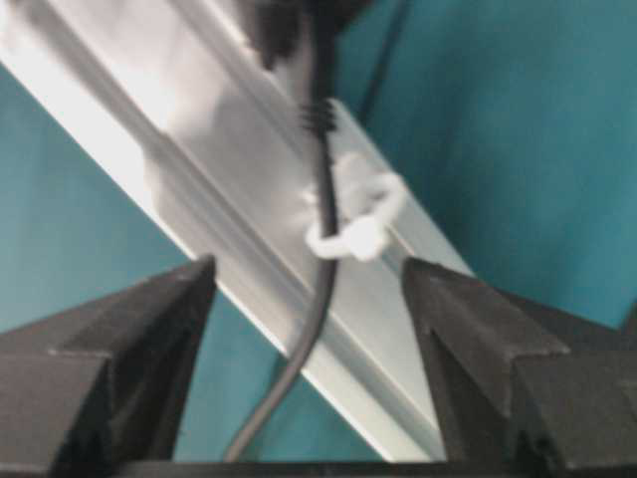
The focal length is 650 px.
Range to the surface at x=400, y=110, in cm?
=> 22 centimeters
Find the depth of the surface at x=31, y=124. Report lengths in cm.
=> 20 centimeters
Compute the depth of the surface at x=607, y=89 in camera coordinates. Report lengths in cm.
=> 23 centimeters
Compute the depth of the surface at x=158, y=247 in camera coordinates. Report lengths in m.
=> 0.21 meters
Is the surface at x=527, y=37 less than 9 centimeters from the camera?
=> No
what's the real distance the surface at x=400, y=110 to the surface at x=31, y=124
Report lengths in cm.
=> 12 centimeters
